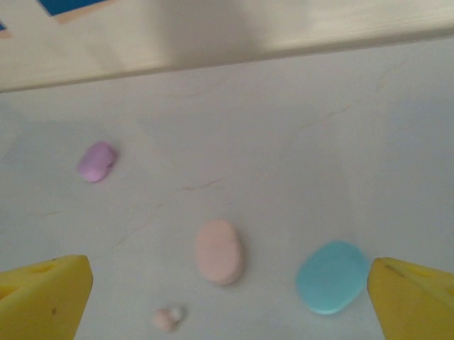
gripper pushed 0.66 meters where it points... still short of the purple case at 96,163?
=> No.
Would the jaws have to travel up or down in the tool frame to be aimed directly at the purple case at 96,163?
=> Go down.
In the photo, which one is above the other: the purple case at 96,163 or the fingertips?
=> The purple case at 96,163 appears above the fingertips in the photo.
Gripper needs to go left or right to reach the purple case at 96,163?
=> Should be left.
